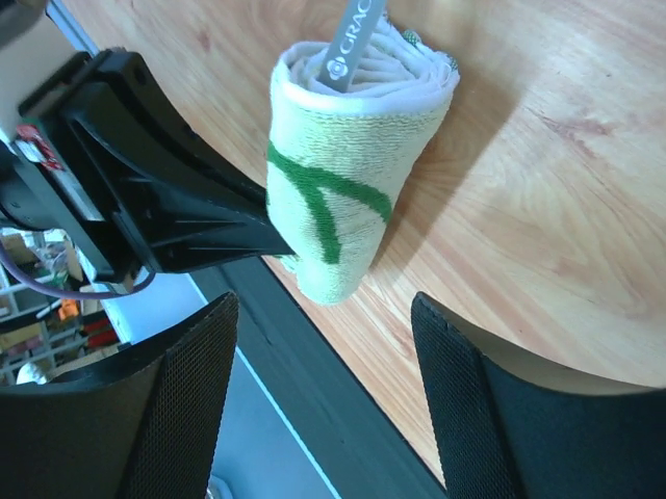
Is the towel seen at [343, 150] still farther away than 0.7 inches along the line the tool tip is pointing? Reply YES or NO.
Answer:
YES
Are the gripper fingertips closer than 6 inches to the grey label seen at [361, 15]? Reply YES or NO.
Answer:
YES
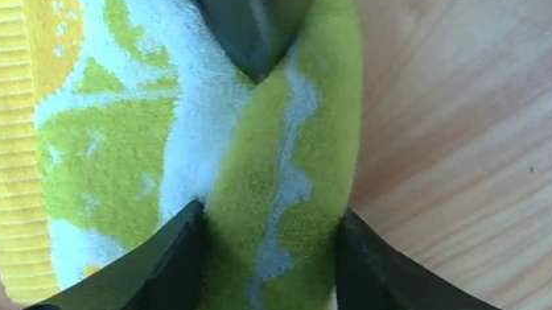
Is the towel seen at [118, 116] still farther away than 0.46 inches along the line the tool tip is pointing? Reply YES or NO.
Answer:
YES
